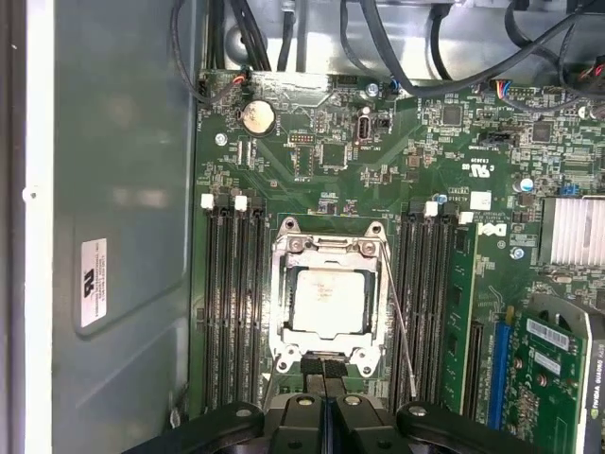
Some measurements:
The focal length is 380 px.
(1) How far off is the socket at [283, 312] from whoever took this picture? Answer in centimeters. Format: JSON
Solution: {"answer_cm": 24.6}
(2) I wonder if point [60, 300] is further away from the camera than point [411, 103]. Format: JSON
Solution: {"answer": false}
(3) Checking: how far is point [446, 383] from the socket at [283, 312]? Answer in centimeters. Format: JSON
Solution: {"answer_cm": 11.5}
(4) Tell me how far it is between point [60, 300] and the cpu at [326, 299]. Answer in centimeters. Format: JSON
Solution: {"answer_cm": 15.5}
